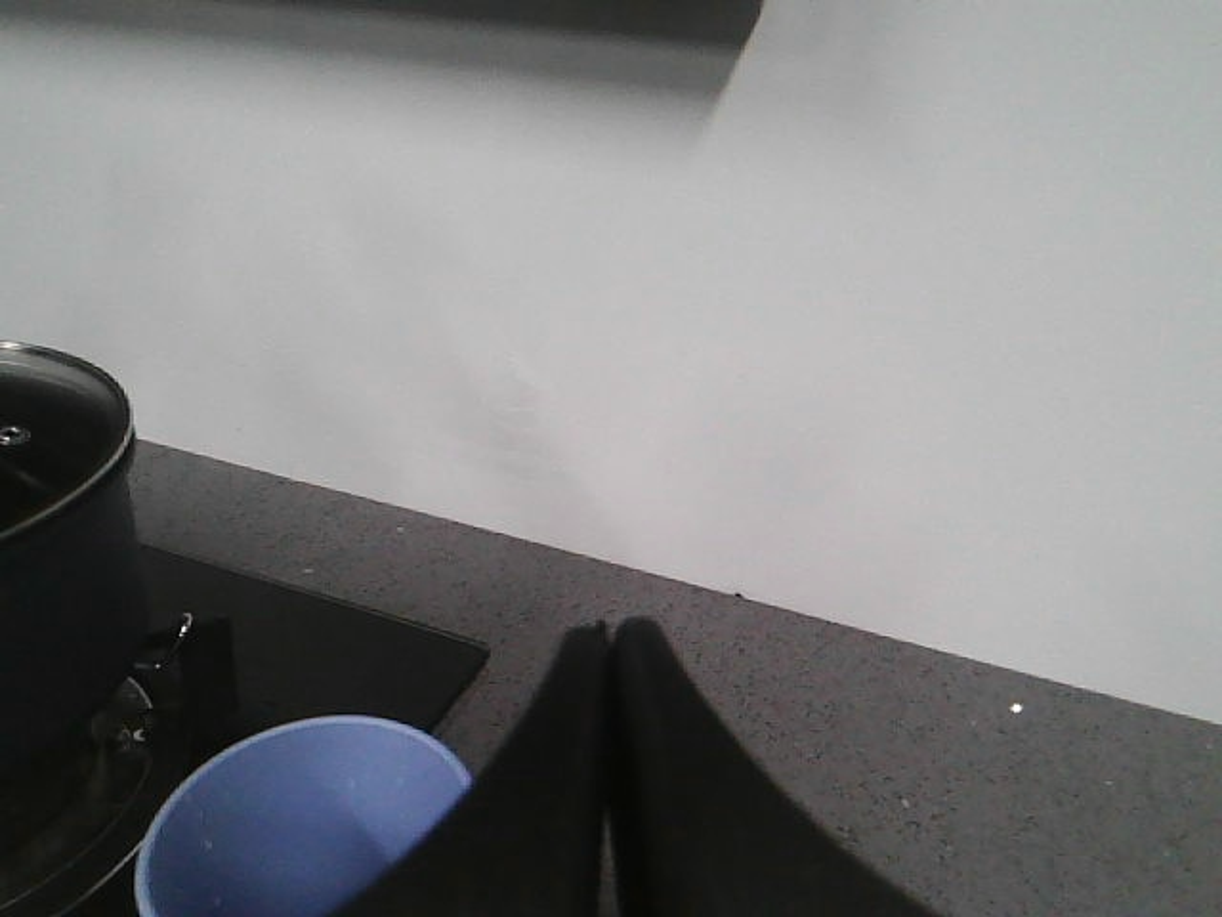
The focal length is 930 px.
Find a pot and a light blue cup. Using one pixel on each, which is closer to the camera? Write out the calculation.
Pot: at (73, 612), depth ≈ 30.6 cm
Light blue cup: at (291, 822), depth ≈ 27.6 cm
Comparison: 27.6 < 30.6
Closer: light blue cup
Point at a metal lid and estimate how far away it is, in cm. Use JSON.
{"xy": [65, 415], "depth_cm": 36.8}
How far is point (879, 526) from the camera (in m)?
0.49
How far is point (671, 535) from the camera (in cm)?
52.9
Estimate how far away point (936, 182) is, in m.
0.42
